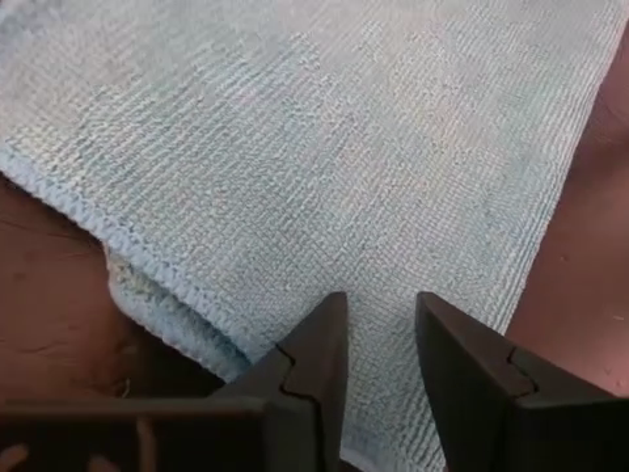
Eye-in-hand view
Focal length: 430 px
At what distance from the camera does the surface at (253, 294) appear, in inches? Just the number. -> 4.1
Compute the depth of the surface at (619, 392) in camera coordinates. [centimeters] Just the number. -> 13.7
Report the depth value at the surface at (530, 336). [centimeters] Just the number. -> 13.0
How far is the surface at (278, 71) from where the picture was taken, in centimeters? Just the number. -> 12.1
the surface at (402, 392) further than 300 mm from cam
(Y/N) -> N.
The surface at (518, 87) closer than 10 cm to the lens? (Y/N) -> N.
